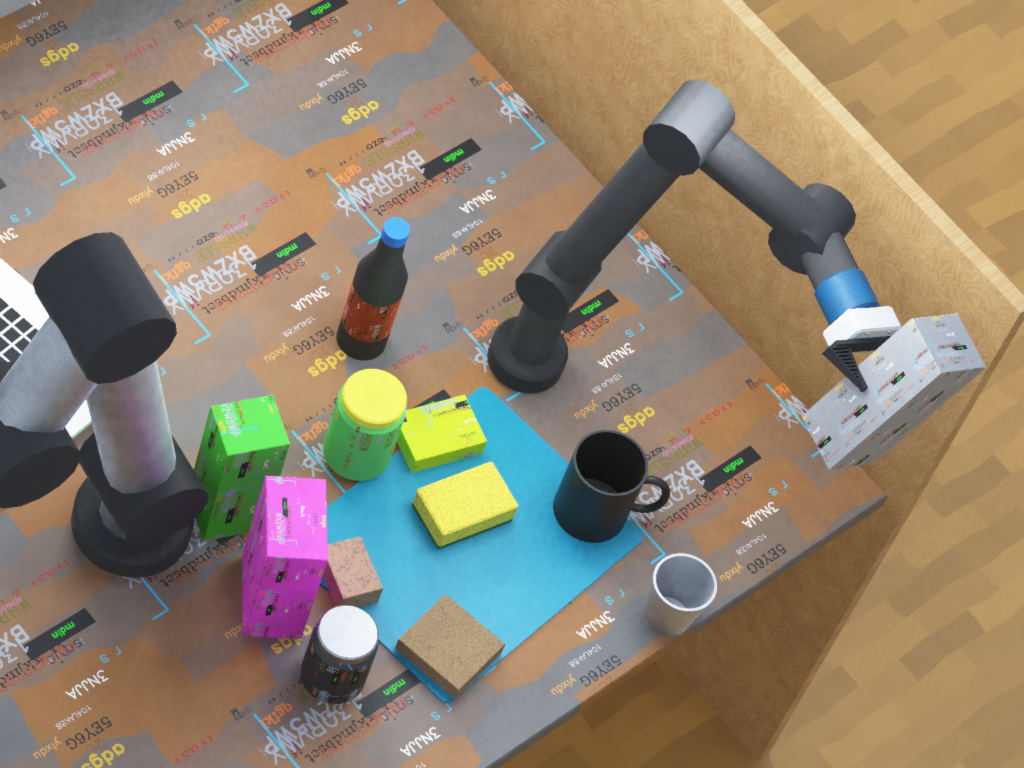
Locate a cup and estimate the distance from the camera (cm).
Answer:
(679, 593), 425.2 cm

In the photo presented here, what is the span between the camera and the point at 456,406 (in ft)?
14.133

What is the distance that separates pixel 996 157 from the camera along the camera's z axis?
18.661 ft

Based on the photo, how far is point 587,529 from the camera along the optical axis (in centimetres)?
425.6

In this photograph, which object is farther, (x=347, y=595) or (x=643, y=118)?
(x=643, y=118)

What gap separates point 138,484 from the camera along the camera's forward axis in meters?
4.000

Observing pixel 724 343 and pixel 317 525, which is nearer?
pixel 317 525

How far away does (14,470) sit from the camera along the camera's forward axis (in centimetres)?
374.4

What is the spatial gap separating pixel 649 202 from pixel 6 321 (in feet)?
2.540

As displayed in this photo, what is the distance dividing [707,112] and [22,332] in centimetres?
87.1

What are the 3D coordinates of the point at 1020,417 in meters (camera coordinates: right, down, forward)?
(0.744, 0.049, 5.434)

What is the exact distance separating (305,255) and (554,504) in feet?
1.422

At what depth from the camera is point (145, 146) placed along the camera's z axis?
4451 millimetres

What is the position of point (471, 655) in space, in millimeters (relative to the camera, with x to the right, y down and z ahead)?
(-45, 303, 4141)

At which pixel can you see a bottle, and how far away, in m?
(375, 295), 4.239 m

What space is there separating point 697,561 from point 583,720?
0.853m

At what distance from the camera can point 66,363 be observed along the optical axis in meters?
3.699

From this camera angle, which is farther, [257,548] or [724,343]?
[724,343]

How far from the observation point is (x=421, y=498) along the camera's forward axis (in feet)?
13.857
